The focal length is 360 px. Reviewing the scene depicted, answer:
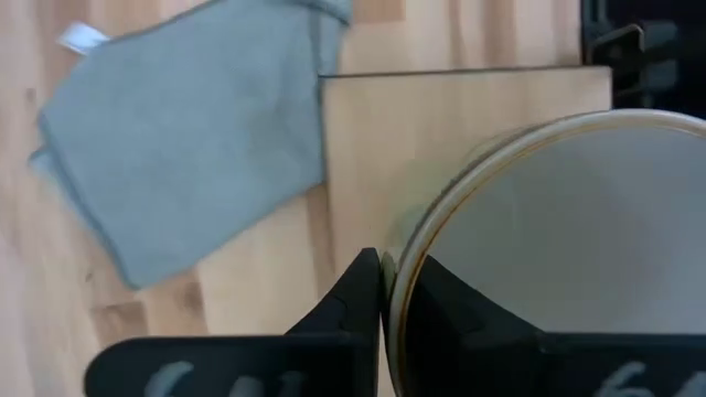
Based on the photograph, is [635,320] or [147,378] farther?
[635,320]

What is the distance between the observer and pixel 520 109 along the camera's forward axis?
244 millimetres

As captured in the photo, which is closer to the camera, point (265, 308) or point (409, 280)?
point (409, 280)

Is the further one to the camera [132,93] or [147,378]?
[132,93]

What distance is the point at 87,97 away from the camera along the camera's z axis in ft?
0.811

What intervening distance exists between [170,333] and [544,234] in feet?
0.912

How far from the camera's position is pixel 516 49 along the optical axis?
28.7cm

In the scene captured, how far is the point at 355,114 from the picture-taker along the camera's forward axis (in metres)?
0.233

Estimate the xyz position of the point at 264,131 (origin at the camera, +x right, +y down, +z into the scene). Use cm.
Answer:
(-6.6, -5.0, 25.4)

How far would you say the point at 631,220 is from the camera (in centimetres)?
11.4

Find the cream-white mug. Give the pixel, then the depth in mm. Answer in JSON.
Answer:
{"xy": [552, 254], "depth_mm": 117}

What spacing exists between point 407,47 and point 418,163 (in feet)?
0.335

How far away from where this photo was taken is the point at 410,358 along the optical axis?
85 millimetres

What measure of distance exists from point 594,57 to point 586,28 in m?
0.040

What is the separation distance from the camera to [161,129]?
0.830 ft

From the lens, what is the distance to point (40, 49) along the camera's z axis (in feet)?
0.828

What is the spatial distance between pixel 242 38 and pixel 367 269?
22.9 centimetres

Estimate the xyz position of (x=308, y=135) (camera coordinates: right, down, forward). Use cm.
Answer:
(-3.5, -4.8, 25.8)
